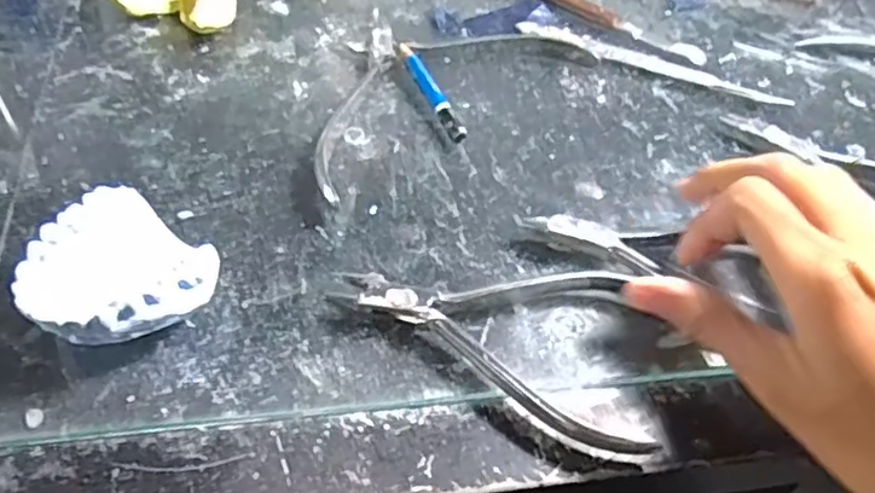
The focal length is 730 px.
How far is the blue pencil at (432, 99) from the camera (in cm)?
34.0
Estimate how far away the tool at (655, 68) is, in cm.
37.1
